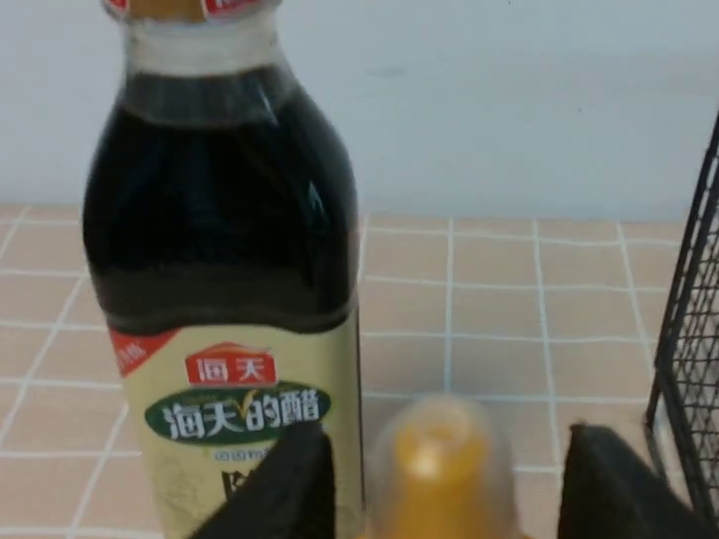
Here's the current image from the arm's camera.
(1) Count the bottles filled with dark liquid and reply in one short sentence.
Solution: There is one bottle filled with dark liquid.
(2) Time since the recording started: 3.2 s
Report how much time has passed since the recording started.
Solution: 3.2 s
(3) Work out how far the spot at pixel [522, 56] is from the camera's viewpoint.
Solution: 456 mm
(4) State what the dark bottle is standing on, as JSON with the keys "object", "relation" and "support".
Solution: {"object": "dark bottle", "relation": "on", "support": "tiled surface"}
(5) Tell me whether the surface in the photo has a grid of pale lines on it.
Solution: Yes, it does.
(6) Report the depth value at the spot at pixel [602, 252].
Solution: 492 mm
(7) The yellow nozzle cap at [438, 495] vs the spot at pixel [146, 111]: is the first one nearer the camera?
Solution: Yes
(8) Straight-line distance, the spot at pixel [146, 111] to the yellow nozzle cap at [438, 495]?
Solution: 125 mm
